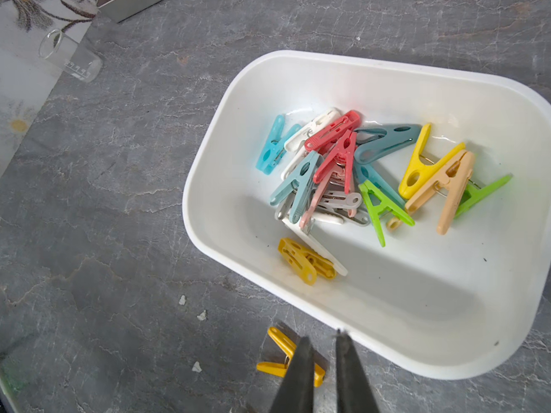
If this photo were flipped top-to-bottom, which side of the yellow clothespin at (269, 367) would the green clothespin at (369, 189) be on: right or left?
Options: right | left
right
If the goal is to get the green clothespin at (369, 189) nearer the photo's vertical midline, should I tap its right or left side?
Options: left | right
right
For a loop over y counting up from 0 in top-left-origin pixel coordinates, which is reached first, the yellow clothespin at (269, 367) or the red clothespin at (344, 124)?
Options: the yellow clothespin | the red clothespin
the red clothespin
